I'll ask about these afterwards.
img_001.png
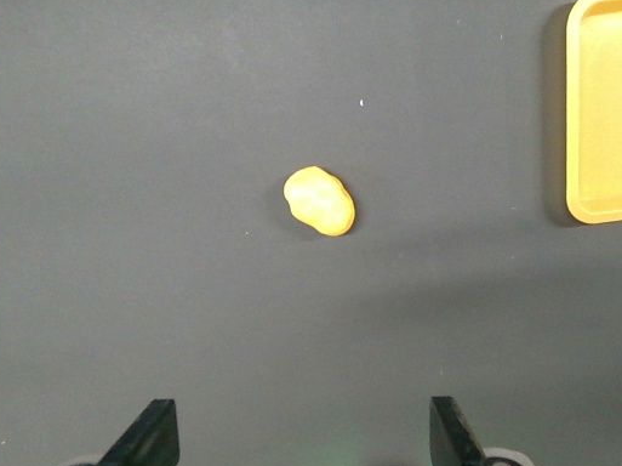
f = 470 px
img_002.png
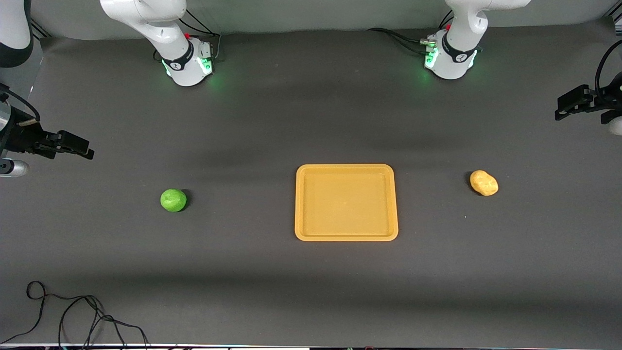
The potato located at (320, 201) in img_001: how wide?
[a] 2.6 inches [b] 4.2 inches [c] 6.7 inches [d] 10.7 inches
a
